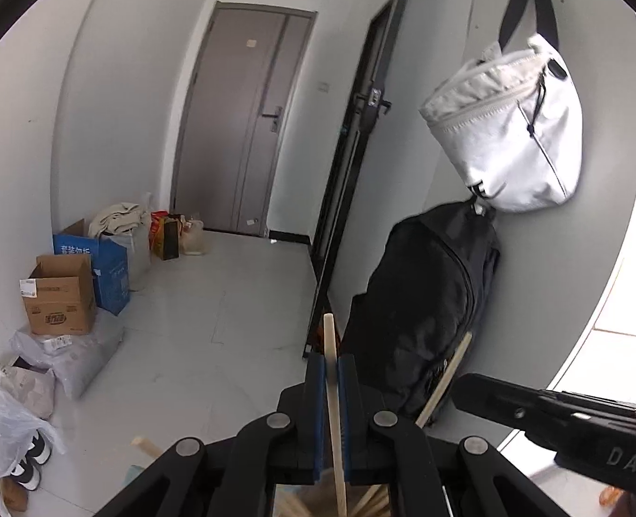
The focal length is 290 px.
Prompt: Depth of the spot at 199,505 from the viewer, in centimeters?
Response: around 5 centimeters

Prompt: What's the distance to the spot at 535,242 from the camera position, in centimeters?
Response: around 35 centimeters

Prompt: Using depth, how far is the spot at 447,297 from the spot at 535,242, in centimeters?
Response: around 17 centimeters

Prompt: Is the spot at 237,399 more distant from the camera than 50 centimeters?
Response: yep

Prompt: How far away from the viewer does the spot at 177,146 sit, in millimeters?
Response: around 2054 millimeters

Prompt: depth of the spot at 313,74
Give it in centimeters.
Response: around 198 centimeters

